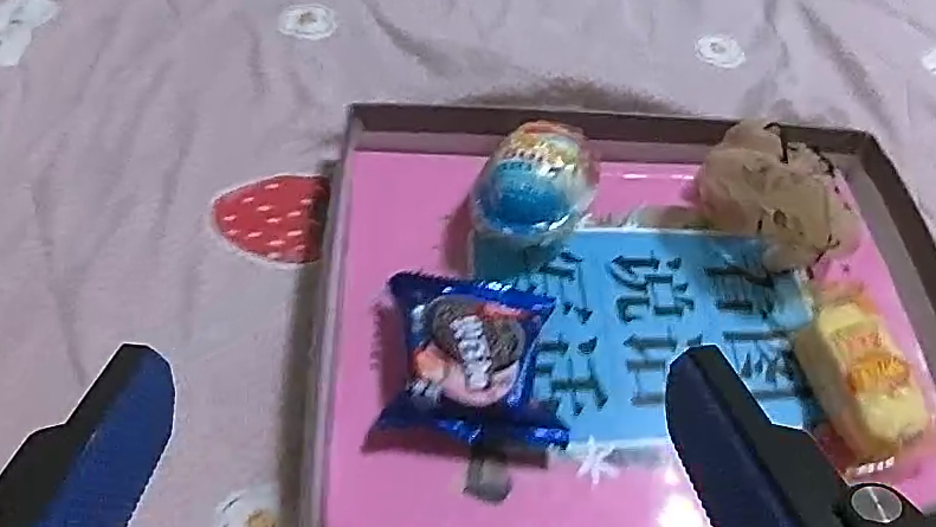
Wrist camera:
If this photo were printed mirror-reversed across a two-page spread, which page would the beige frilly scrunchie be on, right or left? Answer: left
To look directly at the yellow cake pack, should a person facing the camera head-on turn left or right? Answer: left
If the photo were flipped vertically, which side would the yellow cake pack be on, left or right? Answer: right
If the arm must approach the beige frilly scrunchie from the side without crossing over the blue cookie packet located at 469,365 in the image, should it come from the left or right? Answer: right
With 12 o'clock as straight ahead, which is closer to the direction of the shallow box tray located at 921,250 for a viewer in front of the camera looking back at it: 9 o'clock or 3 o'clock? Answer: 9 o'clock
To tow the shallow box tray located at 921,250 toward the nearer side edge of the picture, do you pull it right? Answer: yes
